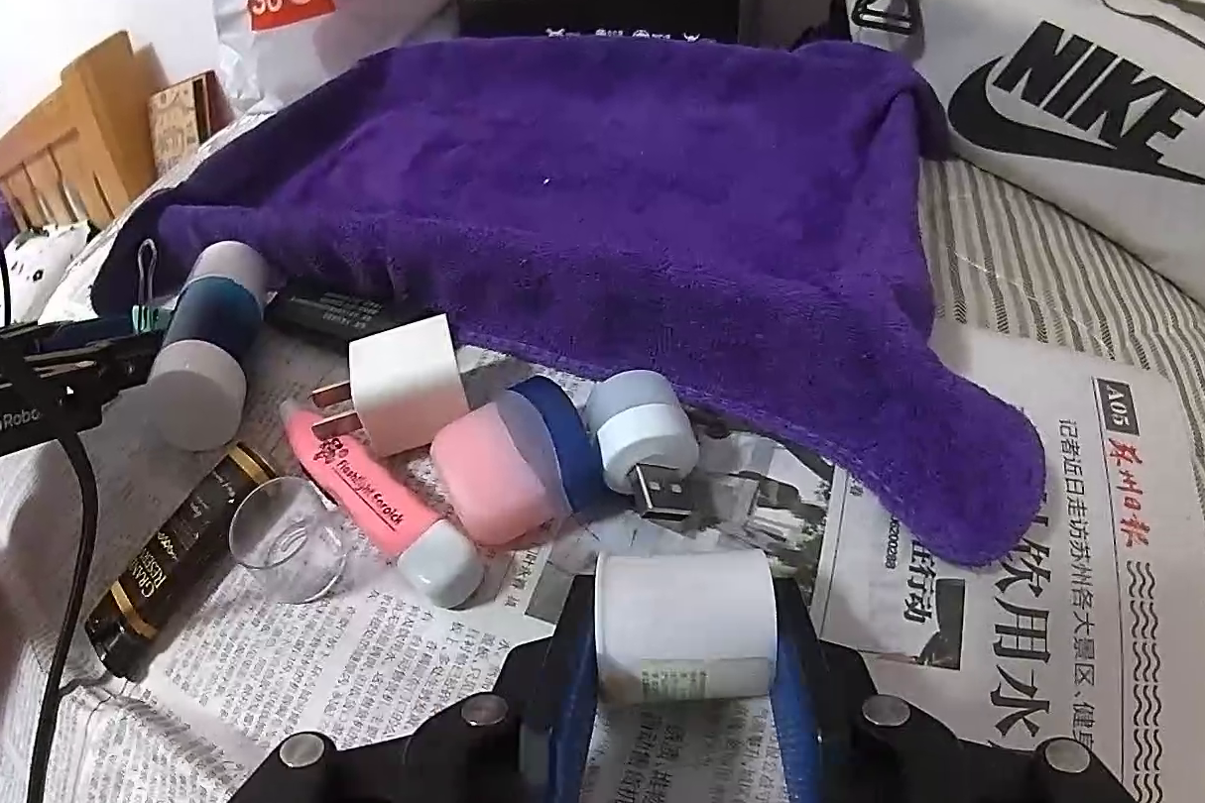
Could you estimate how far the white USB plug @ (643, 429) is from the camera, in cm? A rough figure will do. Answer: The white USB plug @ (643, 429) sits about 13 centimeters away.
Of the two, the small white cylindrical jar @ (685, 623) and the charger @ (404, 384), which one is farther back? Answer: I'd go with the charger.
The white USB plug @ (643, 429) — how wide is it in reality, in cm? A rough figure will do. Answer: Maybe 2 centimeters.
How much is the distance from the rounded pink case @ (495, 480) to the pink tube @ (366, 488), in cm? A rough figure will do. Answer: 4 centimeters
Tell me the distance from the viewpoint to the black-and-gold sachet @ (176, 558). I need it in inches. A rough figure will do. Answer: Close to 5 inches.
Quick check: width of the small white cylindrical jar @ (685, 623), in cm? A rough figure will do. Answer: Best guess: 3 centimeters.
